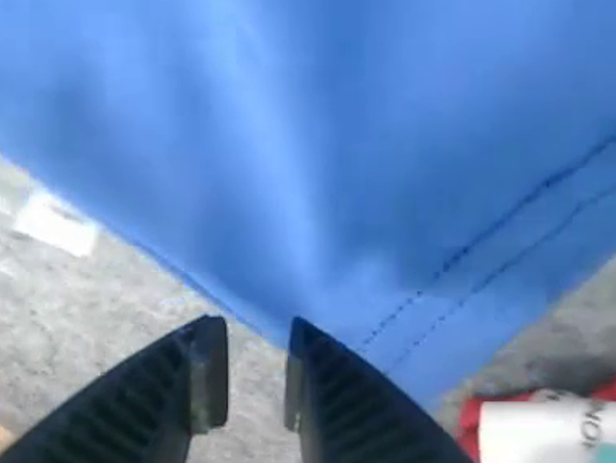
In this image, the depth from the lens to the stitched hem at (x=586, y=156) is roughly 13.2 cm.
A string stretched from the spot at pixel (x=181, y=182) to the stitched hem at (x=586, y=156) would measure 7.9 cm.
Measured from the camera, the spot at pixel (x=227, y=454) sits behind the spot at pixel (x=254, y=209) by 6.9 cm.
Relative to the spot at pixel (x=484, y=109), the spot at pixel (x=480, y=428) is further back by 3.2 cm.
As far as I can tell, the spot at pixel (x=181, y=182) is 15.3 cm from the camera.
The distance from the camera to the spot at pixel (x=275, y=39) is 12.7 cm.
